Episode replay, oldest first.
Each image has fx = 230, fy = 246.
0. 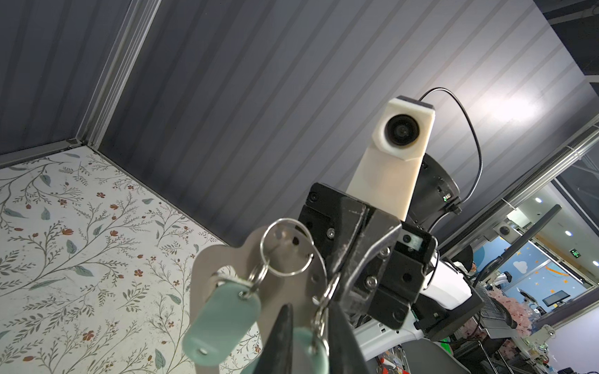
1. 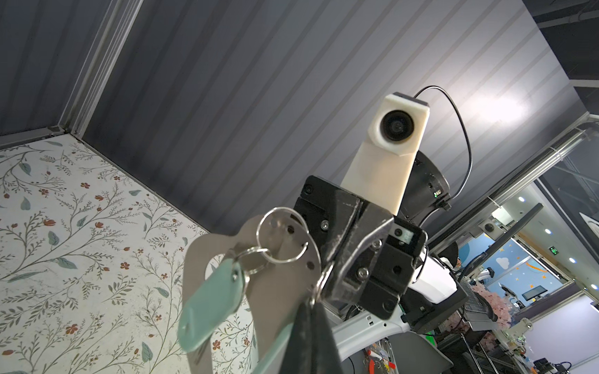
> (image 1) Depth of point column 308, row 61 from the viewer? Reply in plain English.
The camera sees point column 308, row 61 at a depth of 22.5 inches.
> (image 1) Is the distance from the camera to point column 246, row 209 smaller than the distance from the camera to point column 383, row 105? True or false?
false
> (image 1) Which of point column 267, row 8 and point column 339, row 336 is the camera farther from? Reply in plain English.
Of the pair point column 267, row 8 and point column 339, row 336, the one farther out is point column 267, row 8.
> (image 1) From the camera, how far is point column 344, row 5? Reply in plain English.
From the lens, point column 344, row 5 is about 20.5 inches away.
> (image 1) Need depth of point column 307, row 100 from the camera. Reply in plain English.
Point column 307, row 100 lies at roughly 23.9 inches from the camera.
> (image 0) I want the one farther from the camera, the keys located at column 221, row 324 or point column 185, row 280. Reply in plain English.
Measured from the camera, the farther of the keys located at column 221, row 324 and point column 185, row 280 is point column 185, row 280.
